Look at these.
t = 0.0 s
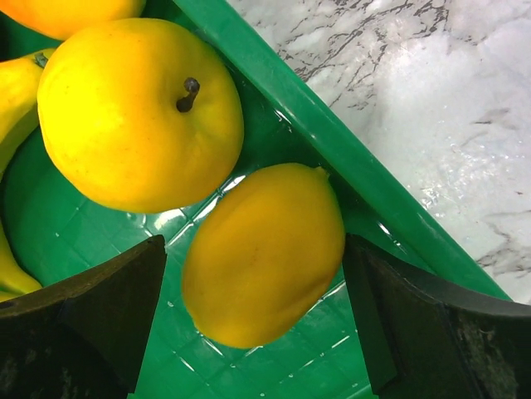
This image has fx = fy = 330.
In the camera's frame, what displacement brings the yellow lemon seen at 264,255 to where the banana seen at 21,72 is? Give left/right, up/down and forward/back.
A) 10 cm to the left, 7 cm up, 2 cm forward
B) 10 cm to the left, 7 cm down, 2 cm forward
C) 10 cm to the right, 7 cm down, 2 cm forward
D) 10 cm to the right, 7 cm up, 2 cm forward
A) 10 cm to the left, 7 cm up, 2 cm forward
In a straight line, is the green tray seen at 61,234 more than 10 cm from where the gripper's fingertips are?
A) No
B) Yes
B) Yes
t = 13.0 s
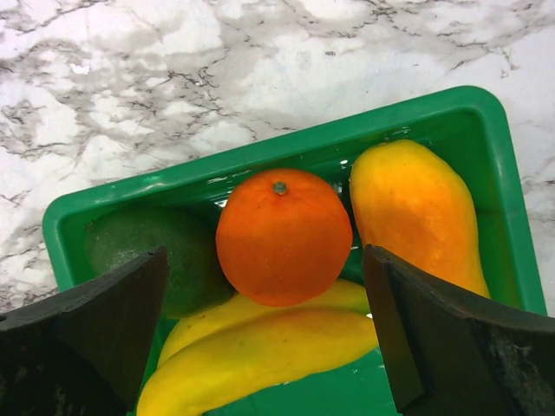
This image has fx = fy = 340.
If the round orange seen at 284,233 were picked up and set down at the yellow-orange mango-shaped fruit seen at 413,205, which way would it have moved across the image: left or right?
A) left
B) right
B) right
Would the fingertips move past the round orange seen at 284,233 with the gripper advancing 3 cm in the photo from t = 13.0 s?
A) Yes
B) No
A) Yes
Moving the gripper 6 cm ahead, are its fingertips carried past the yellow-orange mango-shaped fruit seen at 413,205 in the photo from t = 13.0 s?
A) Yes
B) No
A) Yes
